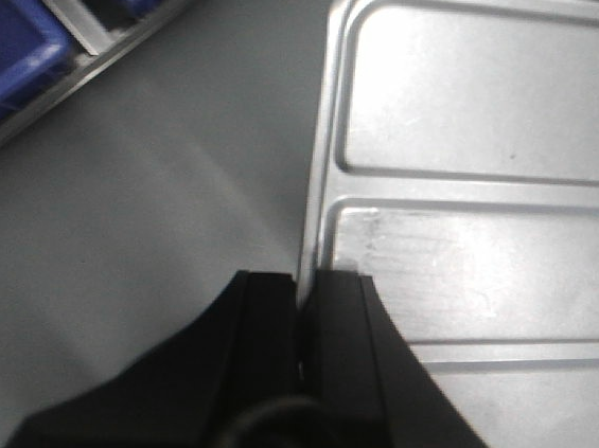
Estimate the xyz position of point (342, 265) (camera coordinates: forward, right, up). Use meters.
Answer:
(0.131, 0.011, -0.010)

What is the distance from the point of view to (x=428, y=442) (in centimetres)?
6.4

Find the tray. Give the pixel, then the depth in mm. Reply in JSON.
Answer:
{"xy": [495, 178], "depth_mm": 138}

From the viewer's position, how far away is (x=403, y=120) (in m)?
0.131

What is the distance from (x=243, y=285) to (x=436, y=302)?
0.205 ft

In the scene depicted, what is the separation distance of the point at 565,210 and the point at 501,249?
0.021 metres

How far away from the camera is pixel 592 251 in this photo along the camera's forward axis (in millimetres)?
151

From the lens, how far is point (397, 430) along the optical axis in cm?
6.6

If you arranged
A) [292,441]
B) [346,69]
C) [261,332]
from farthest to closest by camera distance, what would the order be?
[346,69], [261,332], [292,441]

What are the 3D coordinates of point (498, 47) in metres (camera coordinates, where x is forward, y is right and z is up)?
(0.133, 0.051, 0.045)

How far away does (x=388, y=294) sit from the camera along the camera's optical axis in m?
0.141

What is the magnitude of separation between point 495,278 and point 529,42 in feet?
0.207

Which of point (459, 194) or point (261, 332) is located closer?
point (261, 332)

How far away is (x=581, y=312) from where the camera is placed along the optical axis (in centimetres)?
15.4

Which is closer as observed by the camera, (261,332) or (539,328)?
(261,332)

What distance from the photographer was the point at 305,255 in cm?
12.3

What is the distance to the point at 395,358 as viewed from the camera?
84 millimetres

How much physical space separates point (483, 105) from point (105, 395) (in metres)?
0.112
